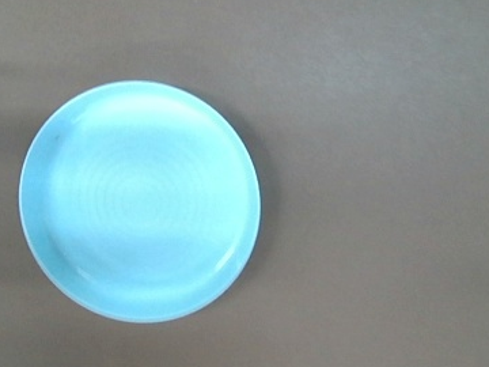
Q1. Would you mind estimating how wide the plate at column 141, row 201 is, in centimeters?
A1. 18.9 cm

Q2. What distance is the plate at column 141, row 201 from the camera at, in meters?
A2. The depth is 0.420 m.

